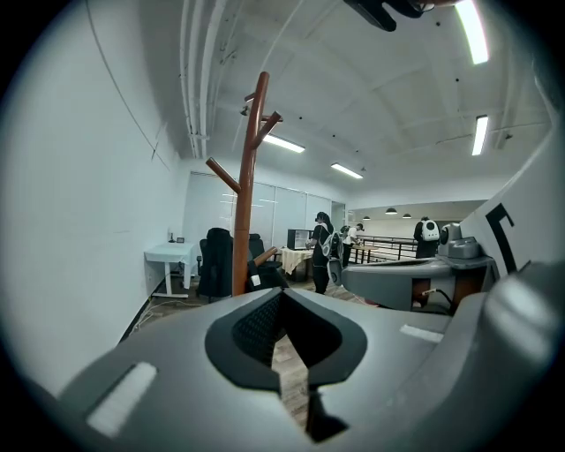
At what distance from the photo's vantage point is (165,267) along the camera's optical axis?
1543mm

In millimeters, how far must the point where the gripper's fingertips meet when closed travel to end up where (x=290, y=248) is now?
3095

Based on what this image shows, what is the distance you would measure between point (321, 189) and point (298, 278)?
3.076m

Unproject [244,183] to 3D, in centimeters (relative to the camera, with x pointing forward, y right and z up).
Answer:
(26.8, -8.2, 8.6)

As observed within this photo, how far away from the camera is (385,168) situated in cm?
401.9

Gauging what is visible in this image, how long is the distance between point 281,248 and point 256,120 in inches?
126.06

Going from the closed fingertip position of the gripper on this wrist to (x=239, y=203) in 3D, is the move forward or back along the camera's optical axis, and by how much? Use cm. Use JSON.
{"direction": "forward", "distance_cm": 15.7}

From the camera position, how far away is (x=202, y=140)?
194.8cm

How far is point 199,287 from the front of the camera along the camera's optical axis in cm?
168.1

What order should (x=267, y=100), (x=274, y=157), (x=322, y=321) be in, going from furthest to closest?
(x=274, y=157) > (x=267, y=100) > (x=322, y=321)

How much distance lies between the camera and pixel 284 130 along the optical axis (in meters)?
2.965

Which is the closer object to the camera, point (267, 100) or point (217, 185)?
point (267, 100)

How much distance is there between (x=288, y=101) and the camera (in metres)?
2.106

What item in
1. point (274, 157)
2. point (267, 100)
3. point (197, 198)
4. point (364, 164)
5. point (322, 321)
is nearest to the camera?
point (322, 321)

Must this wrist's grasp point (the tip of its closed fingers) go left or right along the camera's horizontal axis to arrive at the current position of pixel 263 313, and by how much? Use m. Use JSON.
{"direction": "left", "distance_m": 0.021}

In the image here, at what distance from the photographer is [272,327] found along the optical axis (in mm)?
88

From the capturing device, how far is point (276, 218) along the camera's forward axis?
3.632m

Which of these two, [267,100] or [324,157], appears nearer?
[267,100]

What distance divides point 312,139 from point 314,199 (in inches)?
73.84

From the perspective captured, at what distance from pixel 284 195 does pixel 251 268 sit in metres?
3.601

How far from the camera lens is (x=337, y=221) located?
193.57 inches

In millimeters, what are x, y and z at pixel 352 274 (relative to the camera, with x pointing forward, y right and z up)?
(107, 62, -45)

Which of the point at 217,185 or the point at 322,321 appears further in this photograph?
the point at 217,185

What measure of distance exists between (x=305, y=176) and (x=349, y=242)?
2.471m

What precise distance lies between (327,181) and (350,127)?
2.123m

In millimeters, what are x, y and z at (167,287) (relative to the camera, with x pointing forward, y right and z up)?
(1527, -1750, -961)

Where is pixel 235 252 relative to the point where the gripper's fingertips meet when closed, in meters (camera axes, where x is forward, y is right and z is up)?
(0.157, -0.108, -0.005)
